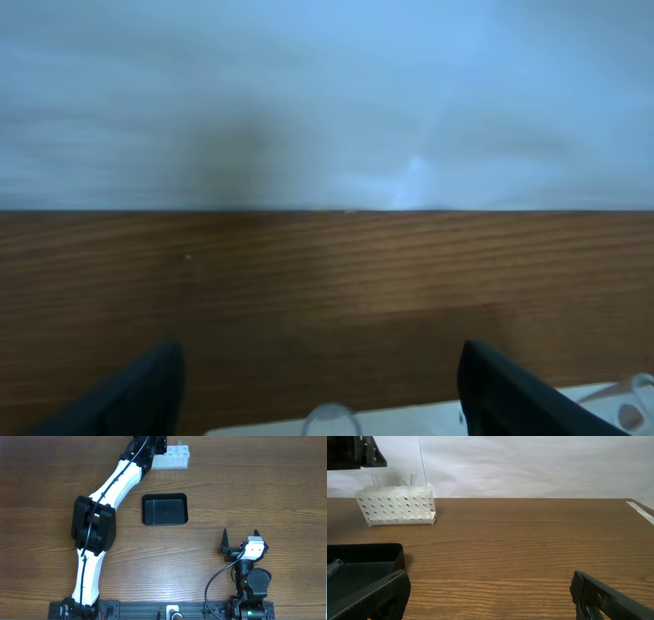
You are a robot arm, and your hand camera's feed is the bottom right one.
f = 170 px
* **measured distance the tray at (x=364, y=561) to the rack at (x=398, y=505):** 16.2 centimetres
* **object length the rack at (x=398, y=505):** 18.8 centimetres
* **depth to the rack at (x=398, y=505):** 43.4 centimetres
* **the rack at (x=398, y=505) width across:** 10.1 centimetres
